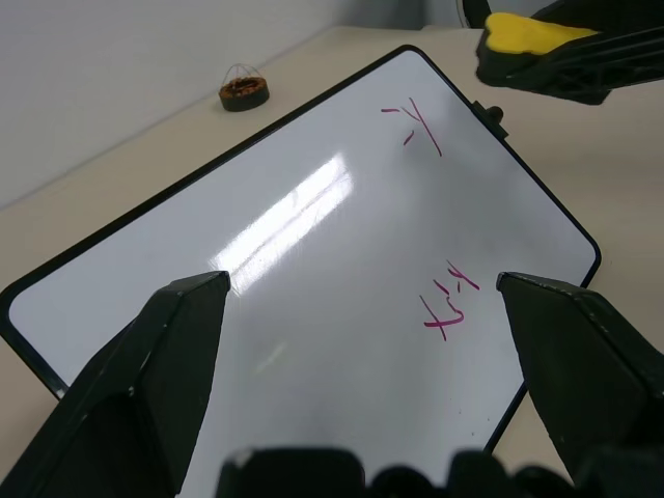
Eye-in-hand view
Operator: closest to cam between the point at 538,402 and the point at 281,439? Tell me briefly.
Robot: the point at 538,402
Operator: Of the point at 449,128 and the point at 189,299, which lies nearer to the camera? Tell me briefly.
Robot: The point at 189,299, it seems.
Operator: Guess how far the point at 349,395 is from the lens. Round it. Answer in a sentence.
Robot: The camera is 19 centimeters from the point at 349,395.
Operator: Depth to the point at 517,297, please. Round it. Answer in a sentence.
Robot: It's roughly 10 centimeters from the lens.
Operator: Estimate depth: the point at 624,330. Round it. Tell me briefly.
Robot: Roughly 7 centimeters.
